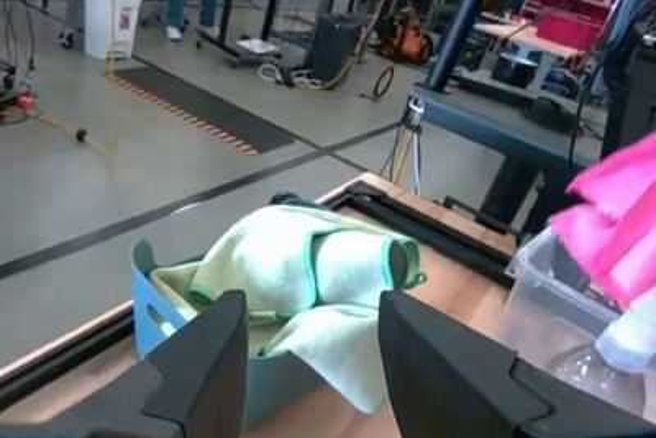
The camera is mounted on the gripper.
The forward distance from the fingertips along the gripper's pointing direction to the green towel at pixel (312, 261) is 349 mm.
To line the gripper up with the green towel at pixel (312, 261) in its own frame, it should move 30 mm to the right and 147 mm down.
